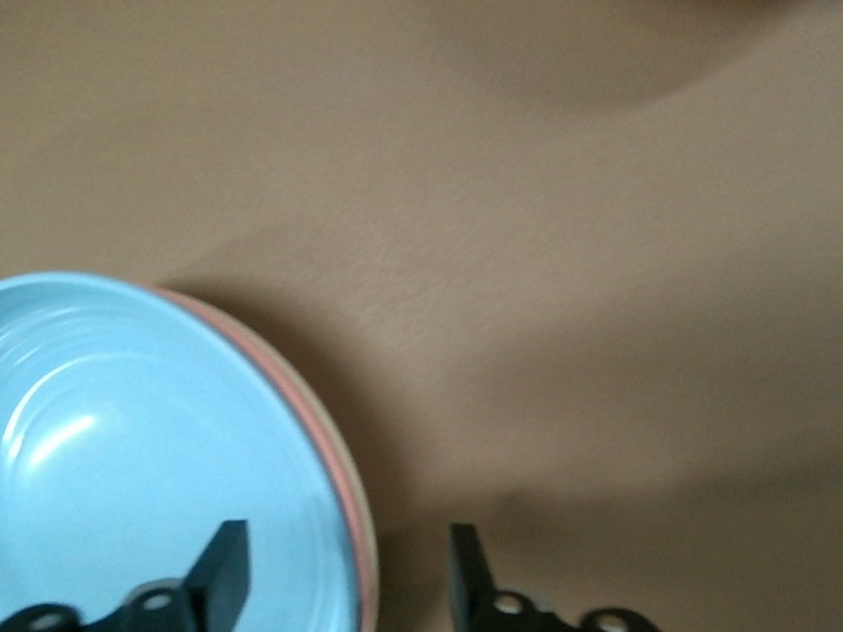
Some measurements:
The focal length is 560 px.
Check whether the blue plate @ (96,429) sits less than 3 inches away from the jaw tips.
no
